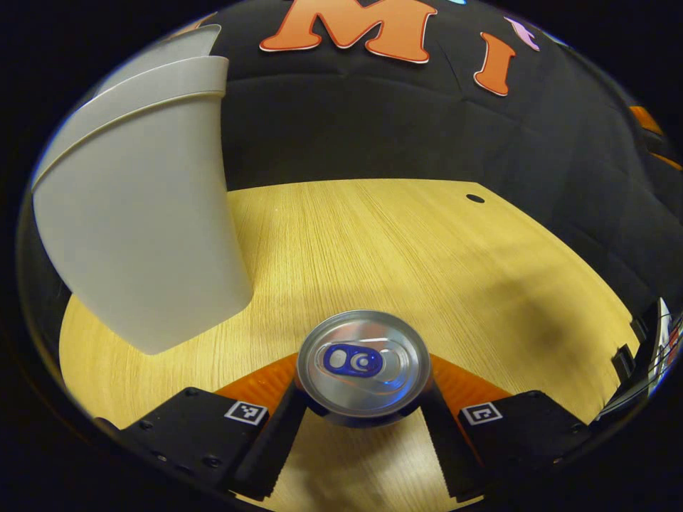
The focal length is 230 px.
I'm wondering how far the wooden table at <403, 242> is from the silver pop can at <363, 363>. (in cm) Close to 27.1 cm.
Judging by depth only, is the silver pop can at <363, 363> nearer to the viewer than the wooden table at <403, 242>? yes
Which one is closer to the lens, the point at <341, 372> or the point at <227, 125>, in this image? It looks like the point at <341, 372> is nearer.
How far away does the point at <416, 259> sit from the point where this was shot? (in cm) 31.1 cm, roughly.
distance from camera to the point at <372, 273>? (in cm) Looks like 28.8 cm.
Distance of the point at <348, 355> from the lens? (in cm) Close to 10.3 cm.
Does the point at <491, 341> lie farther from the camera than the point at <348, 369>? yes
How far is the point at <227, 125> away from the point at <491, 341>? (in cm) Straight line: 60.6 cm.
